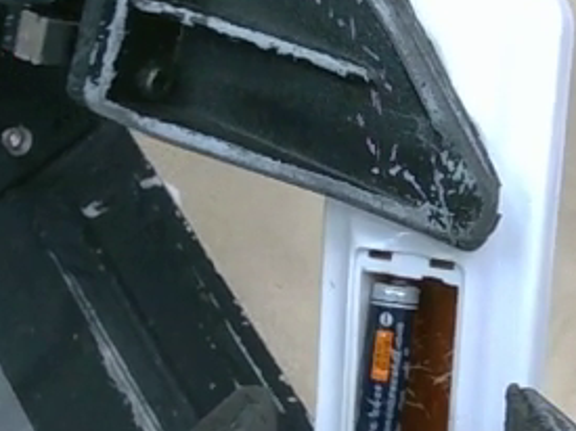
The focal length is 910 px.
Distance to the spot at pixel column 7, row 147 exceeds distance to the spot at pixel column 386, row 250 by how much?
10.0 inches.

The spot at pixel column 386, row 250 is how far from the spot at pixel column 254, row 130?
1.4 inches.

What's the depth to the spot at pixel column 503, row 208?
6.8 inches.

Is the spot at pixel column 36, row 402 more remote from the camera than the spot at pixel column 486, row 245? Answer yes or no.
Yes.

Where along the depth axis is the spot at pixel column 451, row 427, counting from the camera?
7.0 inches.

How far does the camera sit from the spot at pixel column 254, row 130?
7.2 inches.

